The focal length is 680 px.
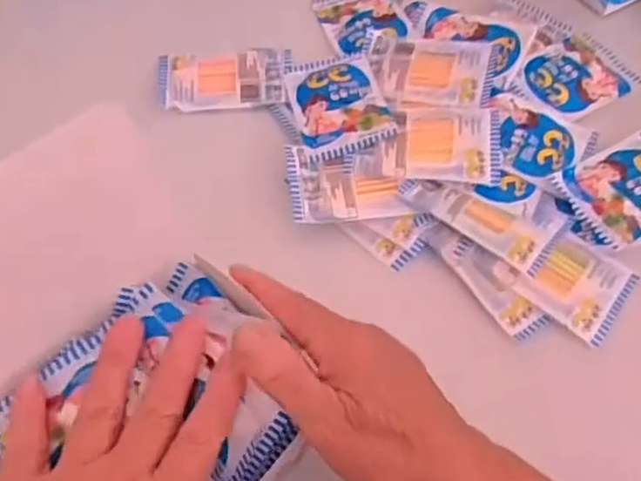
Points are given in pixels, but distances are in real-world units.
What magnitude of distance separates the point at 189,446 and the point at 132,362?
5.2cm

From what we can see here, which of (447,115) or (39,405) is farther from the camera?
(447,115)

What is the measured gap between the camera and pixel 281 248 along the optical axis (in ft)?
1.456

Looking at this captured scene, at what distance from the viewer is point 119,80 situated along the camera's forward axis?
26.43 inches

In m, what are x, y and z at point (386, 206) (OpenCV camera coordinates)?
(0.043, -0.022, 0.446)

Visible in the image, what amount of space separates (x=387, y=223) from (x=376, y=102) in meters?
0.095

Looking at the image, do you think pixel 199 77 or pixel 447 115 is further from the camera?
pixel 199 77

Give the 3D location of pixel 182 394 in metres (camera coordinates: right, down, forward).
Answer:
(-0.063, 0.070, 0.314)

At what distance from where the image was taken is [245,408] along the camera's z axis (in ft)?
1.027

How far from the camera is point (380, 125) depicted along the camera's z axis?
18.45 inches

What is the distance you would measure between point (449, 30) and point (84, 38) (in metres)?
0.352

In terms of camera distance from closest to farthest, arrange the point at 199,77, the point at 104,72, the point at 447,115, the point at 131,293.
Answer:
the point at 131,293 < the point at 447,115 < the point at 199,77 < the point at 104,72

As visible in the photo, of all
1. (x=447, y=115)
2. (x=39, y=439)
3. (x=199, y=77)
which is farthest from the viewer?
(x=199, y=77)

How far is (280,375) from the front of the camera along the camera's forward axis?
29.4cm

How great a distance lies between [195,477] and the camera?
28.8 centimetres

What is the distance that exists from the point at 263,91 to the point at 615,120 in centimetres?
25.8

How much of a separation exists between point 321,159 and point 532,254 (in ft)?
0.494

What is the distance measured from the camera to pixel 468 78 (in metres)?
0.493

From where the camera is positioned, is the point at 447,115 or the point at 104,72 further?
the point at 104,72

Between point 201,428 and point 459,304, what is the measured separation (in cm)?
19.8

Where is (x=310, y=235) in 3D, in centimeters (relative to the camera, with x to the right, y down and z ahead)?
(-0.7, -0.3, 44.9)

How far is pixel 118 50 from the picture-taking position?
673mm

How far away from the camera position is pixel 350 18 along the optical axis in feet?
1.817
